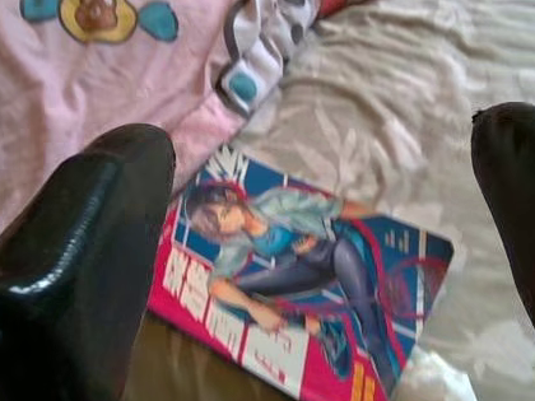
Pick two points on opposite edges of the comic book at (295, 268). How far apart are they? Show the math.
Real size ≈ 15.3 cm
Edges: (251, 371), (328, 193)
Size in the image = √((328 − 251)² + (371 − 193)²) = 194 px
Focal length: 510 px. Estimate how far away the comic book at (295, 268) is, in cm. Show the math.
Distance = focal length × real size / size in the image = 510 × 15.3 / 194 = 40.2 cm
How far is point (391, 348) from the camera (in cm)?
35.1
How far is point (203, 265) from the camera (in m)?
0.40
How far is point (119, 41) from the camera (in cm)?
50.3
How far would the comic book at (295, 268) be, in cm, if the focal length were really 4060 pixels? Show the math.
Distance = focal length × real size / size in the image = 4060 × 15.3 / 194 = 320.2 cm
